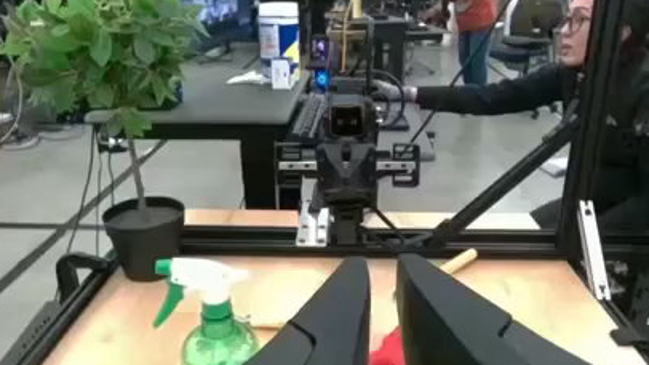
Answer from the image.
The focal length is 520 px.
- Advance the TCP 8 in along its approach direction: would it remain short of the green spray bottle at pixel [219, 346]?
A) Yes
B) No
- A
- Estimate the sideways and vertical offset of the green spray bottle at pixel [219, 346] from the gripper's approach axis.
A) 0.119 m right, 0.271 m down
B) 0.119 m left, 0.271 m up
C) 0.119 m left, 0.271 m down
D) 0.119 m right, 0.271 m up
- C
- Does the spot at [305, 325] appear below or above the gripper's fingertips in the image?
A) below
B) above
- A
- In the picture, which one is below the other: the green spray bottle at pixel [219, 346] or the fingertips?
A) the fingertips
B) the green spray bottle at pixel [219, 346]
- B
